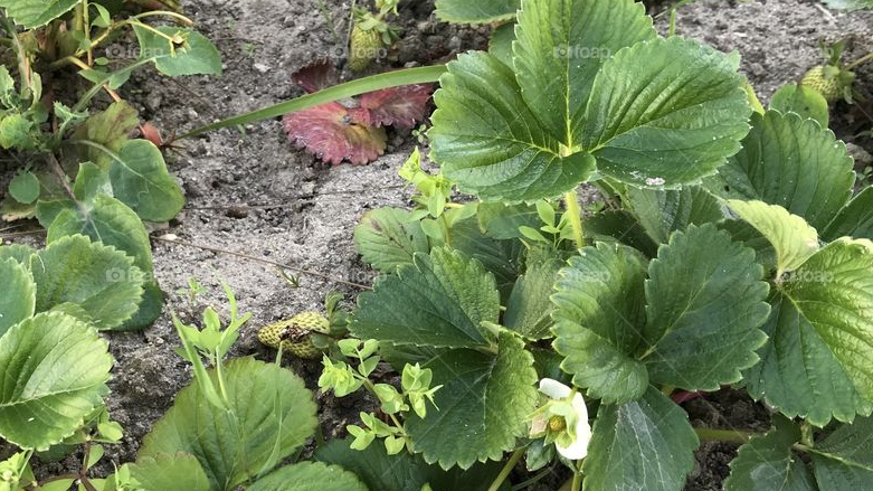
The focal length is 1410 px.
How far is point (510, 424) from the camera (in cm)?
51.1
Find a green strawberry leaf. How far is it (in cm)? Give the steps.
Pixel: (585, 102)
Edges: (435, 113), (741, 88)
Apparent size = √((741 − 435)² + (113 − 88)²) = 307 px
Real size ≈ 11.3 cm
Distance from the camera = focal length × real size ÷ apparent size = 1410 × 11.3 ÷ 307 = 51.9 cm
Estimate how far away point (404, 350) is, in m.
0.56
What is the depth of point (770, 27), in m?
0.77
